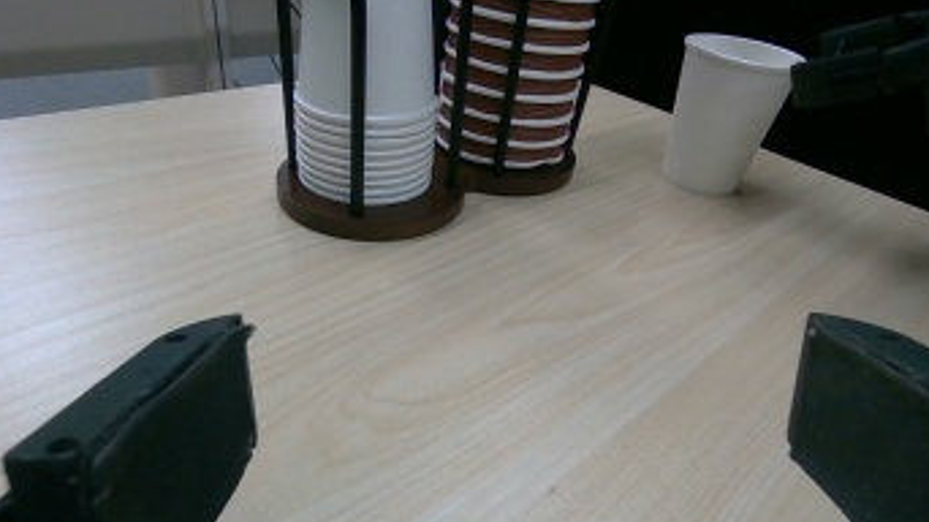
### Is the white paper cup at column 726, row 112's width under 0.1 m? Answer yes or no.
yes

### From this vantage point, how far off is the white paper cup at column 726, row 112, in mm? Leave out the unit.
366

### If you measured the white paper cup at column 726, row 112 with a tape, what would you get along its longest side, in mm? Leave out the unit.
106

